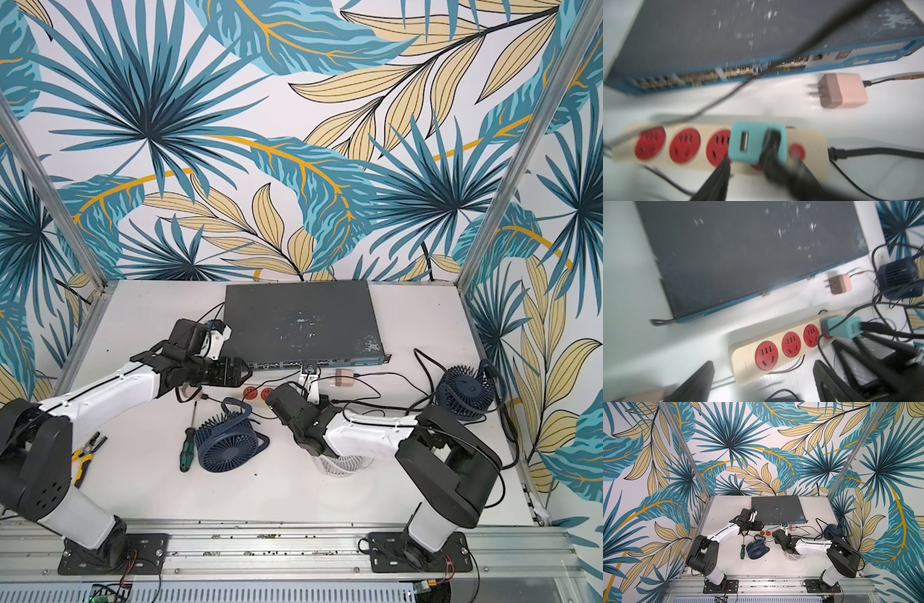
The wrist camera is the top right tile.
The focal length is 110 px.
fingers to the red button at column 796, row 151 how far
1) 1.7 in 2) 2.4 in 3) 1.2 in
1
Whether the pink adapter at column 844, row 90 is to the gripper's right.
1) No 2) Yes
2
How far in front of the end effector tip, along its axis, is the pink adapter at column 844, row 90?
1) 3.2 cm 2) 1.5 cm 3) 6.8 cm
3
